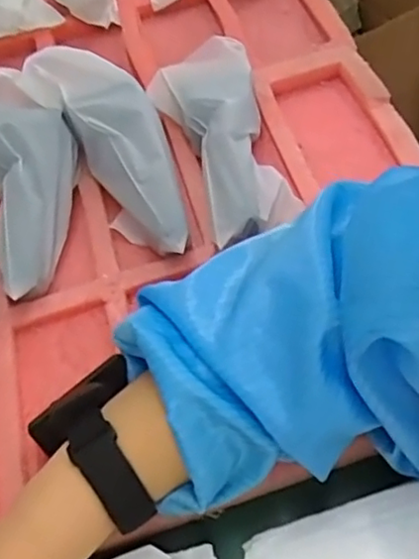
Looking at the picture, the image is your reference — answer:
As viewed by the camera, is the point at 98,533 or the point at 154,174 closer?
the point at 98,533

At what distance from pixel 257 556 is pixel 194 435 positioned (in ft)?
0.289

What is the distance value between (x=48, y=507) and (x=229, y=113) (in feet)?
0.960

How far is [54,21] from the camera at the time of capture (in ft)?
2.129

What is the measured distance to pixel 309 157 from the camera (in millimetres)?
509

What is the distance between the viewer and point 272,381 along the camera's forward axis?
0.321 meters

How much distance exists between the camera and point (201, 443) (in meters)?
0.327

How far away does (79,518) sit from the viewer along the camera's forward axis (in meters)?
0.328

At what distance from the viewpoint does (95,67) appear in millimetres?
488

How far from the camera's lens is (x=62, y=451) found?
0.347 m

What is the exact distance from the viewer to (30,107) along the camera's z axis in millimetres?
492

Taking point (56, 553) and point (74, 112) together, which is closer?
point (56, 553)

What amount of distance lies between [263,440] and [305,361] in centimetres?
4.7

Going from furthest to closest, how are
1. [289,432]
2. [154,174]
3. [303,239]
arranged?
[154,174]
[303,239]
[289,432]

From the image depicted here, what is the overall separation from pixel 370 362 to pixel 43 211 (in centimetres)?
28.7

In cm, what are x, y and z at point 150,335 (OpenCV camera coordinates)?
(-3.1, 2.9, 34.4)

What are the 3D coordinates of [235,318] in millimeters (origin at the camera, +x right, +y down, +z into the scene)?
(14, 20, 342)

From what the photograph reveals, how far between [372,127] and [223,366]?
281 millimetres

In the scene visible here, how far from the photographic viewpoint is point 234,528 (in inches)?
15.22

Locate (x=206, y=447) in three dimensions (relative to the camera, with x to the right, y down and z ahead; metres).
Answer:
(-0.001, 0.084, 0.328)

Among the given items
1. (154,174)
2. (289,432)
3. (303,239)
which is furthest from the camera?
(154,174)

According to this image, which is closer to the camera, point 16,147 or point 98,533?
point 98,533

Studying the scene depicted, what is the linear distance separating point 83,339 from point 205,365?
0.146 metres
